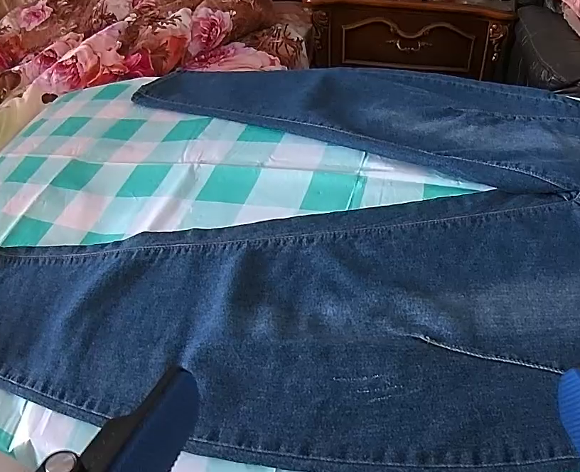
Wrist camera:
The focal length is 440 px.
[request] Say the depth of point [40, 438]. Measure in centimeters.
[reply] 28.1 cm.
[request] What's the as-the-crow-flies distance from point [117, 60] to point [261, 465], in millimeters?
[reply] 907 mm.
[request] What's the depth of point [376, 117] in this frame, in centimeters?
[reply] 51.9 cm.
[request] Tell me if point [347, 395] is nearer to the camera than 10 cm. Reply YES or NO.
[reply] NO.
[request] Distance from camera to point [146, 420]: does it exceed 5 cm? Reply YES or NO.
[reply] YES.
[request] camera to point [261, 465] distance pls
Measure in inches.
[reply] 9.8 in.
